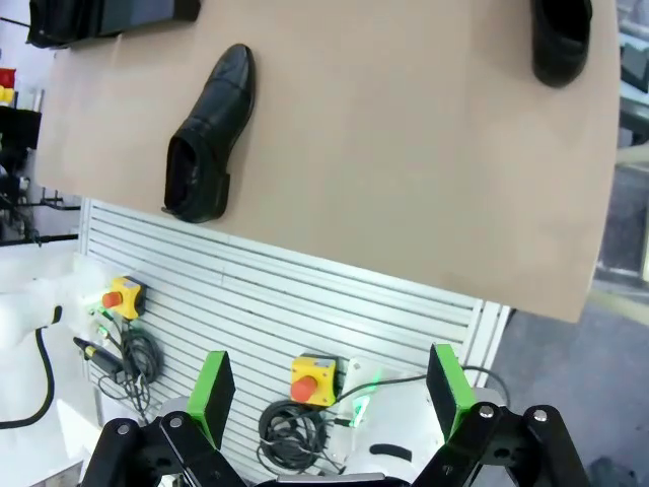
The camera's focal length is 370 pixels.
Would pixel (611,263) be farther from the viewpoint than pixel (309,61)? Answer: Yes
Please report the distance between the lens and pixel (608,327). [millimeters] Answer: 1093 millimetres
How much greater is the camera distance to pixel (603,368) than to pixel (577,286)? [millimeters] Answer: 710 millimetres
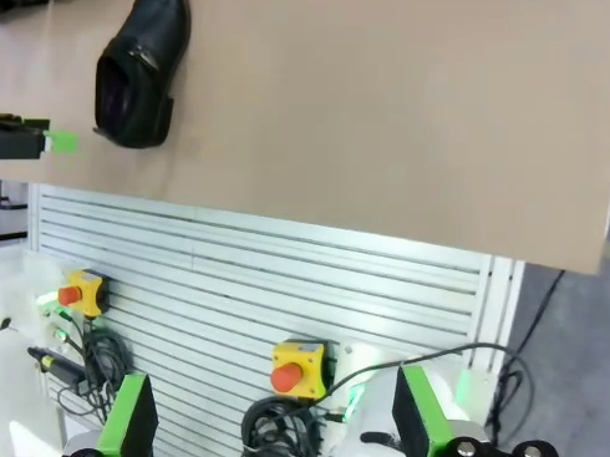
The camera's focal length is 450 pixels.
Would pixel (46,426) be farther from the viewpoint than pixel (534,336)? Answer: Yes
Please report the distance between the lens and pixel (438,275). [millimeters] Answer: 617 millimetres
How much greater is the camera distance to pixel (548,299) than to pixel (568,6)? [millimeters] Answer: 817 millimetres
